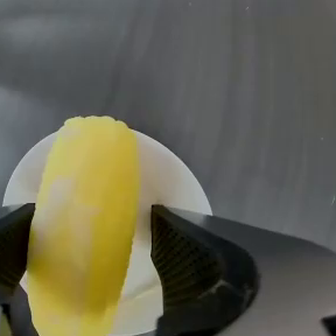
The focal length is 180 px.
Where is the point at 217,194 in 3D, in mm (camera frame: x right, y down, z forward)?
(34, 18, 131)

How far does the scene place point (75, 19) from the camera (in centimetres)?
12.8

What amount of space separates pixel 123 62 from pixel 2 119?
0.140 metres

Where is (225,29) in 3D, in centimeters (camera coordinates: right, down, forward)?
(6.1, -11.4, 13.7)

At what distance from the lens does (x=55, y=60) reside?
126 millimetres

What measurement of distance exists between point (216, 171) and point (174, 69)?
0.083 meters

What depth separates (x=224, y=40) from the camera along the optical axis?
5.39 inches

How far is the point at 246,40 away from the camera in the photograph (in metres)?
0.138

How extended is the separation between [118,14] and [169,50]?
0.227 feet

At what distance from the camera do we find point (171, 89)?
0.434 ft

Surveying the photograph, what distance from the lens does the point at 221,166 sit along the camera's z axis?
13.2cm

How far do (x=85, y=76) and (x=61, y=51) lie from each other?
0.150 ft

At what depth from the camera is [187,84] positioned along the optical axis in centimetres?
13.3

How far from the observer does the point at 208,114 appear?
13.3cm
